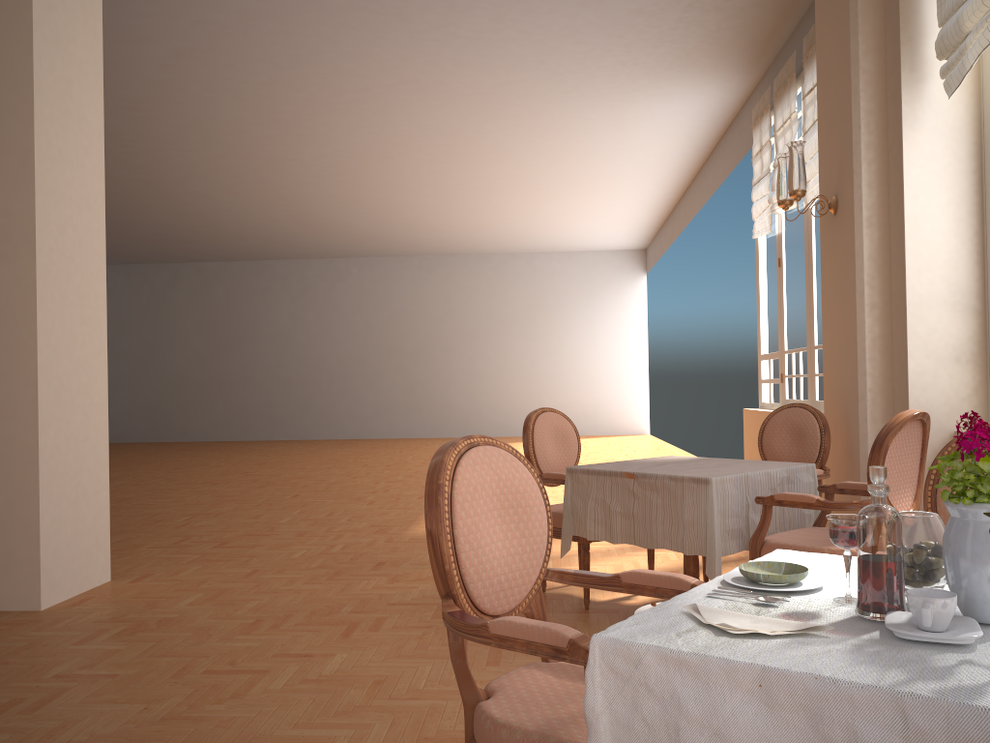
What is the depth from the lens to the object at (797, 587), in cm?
150.7
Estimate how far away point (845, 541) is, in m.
1.33
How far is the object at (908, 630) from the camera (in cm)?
117.9
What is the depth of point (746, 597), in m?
1.39
